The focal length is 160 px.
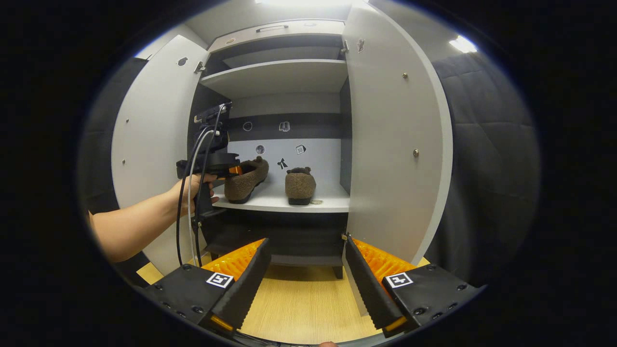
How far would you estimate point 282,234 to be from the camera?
528 mm

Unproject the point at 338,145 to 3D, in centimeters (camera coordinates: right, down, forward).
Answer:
(11.9, -15.1, 62.3)

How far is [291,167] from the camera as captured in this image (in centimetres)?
64.5

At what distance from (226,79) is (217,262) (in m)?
0.587

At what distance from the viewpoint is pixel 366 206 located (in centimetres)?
25.4

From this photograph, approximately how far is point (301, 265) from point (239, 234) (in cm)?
27.3

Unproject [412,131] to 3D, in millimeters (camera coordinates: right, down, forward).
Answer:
(101, -51, 121)

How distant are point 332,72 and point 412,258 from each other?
558mm

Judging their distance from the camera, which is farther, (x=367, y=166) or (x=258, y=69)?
(x=258, y=69)

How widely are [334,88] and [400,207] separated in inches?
23.13

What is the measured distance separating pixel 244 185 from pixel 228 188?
0.150 ft

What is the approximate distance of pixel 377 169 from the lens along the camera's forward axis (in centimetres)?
21.2

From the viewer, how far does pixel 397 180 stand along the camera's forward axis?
0.157m

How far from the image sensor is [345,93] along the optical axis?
0.454m

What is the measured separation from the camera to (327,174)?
25.50 inches

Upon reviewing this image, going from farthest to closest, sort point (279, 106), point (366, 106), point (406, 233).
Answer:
point (279, 106) > point (366, 106) > point (406, 233)

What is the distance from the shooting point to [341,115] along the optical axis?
0.577 metres

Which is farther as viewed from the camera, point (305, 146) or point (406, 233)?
point (305, 146)

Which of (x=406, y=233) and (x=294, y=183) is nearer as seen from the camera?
(x=406, y=233)

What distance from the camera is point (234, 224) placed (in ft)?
1.842

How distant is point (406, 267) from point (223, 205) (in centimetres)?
43.1

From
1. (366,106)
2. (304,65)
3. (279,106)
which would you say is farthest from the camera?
(279,106)

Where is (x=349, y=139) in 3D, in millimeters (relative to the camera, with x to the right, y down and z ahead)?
(126, -134, 460)
